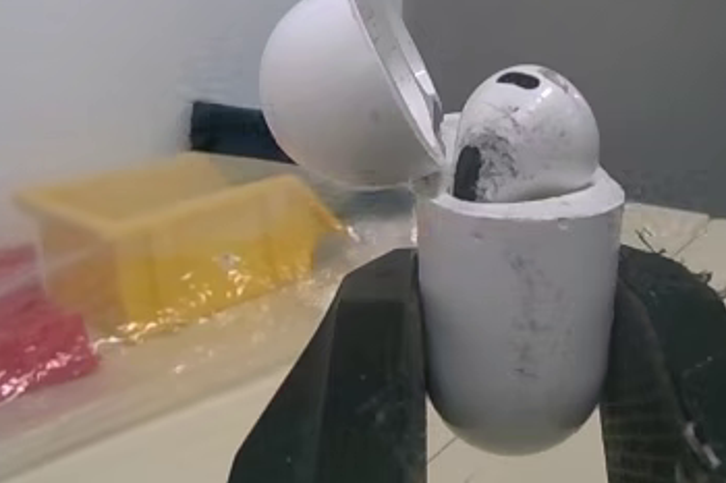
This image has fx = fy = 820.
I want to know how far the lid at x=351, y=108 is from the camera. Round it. Around 7 cm.
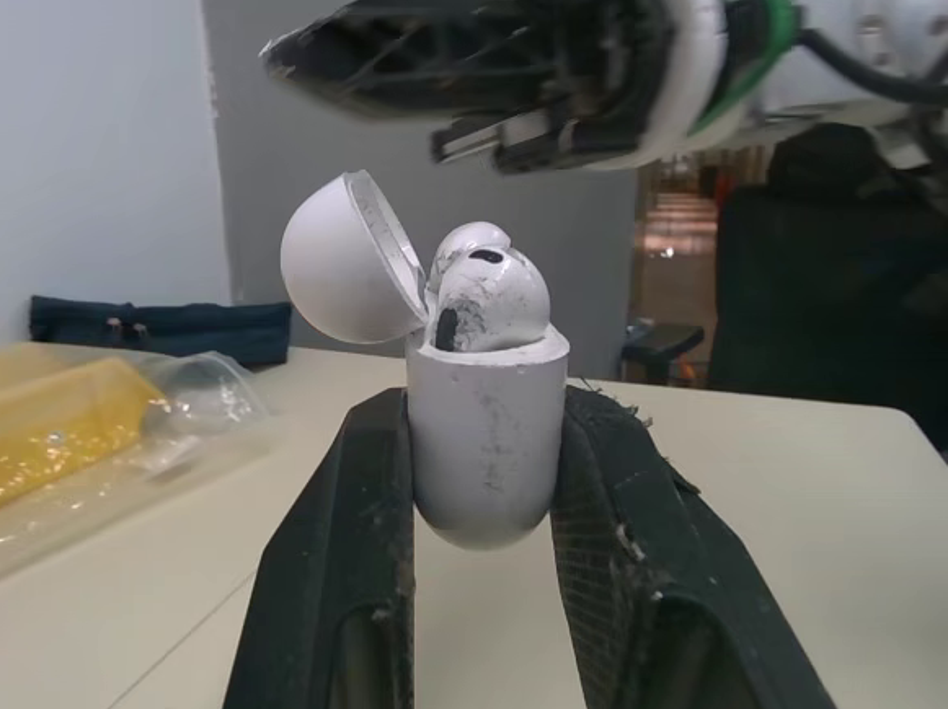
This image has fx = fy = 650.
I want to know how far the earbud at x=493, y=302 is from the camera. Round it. Around 7 cm.
